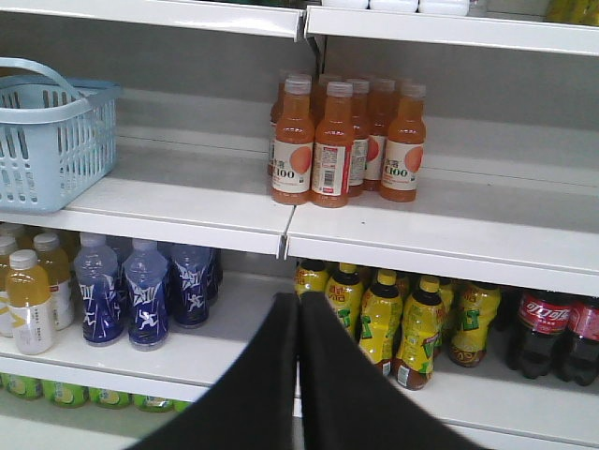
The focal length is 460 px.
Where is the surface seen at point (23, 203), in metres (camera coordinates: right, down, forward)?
(-0.383, -0.010, 0.653)

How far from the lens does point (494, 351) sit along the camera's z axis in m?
0.914

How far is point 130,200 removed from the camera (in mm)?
736

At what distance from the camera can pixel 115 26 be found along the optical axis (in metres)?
0.927

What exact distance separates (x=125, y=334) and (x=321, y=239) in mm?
465

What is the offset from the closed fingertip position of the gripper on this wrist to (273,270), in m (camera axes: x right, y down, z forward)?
(-0.057, 0.111, 0.982)

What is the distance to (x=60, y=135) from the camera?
2.121 ft

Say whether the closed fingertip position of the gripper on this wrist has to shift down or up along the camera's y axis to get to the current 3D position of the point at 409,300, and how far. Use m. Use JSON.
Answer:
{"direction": "down", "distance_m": 0.118}

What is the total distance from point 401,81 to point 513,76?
0.222 metres

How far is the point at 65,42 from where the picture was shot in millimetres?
953

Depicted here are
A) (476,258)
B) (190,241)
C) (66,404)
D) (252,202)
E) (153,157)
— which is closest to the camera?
(476,258)

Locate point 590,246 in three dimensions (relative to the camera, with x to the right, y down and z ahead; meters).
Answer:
(0.437, 0.052, 0.697)

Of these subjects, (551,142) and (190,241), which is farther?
(551,142)

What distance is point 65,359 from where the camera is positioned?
0.820 meters

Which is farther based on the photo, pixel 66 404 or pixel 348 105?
pixel 66 404

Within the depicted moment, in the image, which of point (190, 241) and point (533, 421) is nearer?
point (190, 241)

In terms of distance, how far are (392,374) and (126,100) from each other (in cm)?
75.9

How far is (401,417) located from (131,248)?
33.45 inches

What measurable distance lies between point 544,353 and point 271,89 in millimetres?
708

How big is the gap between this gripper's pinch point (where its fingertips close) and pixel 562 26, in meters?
0.538

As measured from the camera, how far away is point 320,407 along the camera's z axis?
0.234ft

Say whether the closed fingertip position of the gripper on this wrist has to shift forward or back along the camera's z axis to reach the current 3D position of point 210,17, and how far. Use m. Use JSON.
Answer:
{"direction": "forward", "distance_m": 0.439}

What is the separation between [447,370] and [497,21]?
610 millimetres

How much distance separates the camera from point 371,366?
0.274 ft

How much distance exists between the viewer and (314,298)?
0.113 meters

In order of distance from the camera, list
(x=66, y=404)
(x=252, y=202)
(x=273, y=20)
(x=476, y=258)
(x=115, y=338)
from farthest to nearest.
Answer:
(x=66, y=404)
(x=115, y=338)
(x=252, y=202)
(x=476, y=258)
(x=273, y=20)

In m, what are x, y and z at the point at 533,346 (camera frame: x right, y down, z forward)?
(0.418, 0.240, 0.829)
